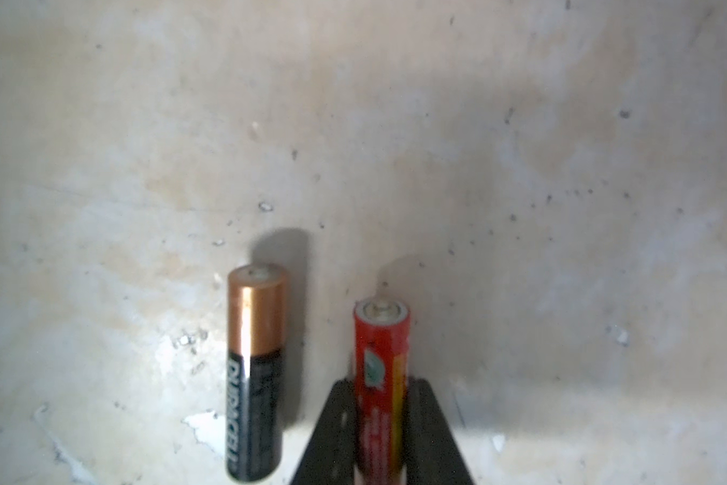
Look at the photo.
Does the Duracell battery located at (259, 281) sit on the left-hand side of the gripper in this picture?
A: Yes B: No
-> A
What's the gripper-frame vertical offset between the gripper's line and the red battery located at (381, 315)?
A: up: 3.0 cm B: down: 3.0 cm
-> A
What depth does the camera see the red battery located at (381, 315) at?
A: 8.0 cm B: 14.4 cm
-> A
Say the depth of the Duracell battery located at (259, 281).
A: 4.2 cm B: 8.1 cm
-> B
